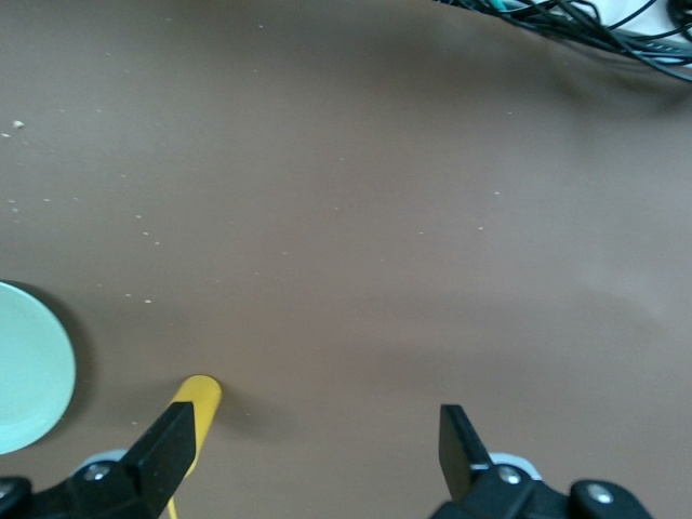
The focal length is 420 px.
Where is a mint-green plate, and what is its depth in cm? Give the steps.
Location: (37, 356)
Edges: (37, 301), (37, 439)
Apparent span = 439 - 301 = 138 px
Real span: about 15.4 cm
Depth = focal length * real span / apparent span = 420 * 15.4 / 138 = 46.9 cm
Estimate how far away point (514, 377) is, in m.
0.52
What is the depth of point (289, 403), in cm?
50.1
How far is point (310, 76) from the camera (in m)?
0.46
